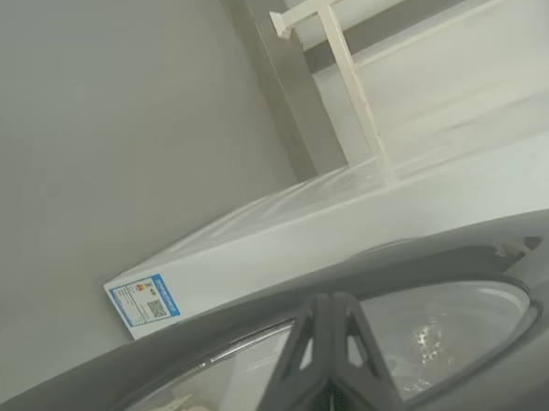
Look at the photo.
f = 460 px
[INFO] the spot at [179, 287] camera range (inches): 26.3
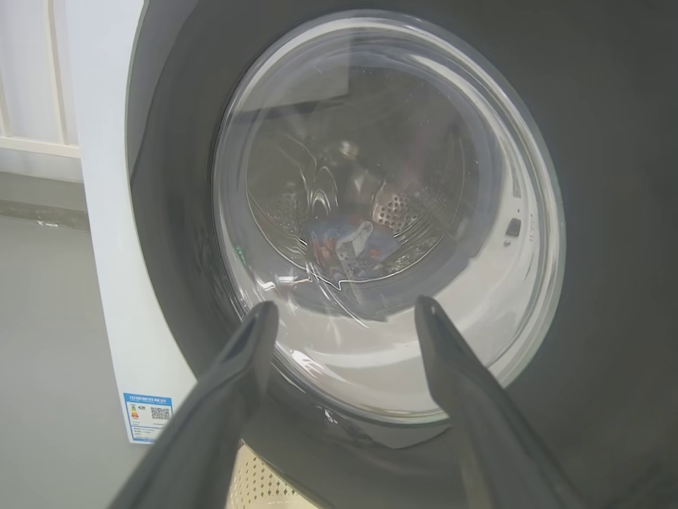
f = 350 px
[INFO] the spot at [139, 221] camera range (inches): 14.3
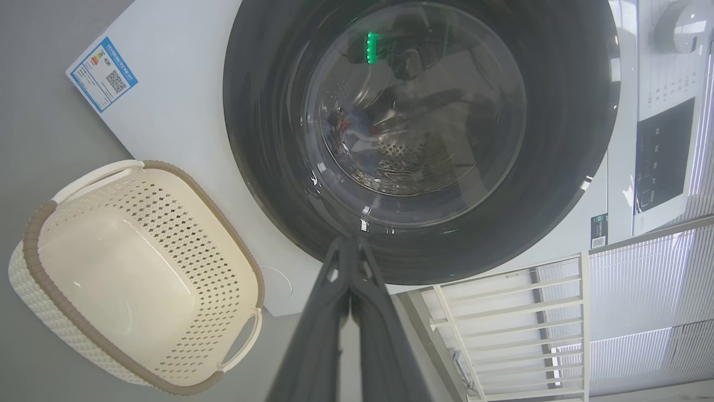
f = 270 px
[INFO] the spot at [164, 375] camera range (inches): 14.2
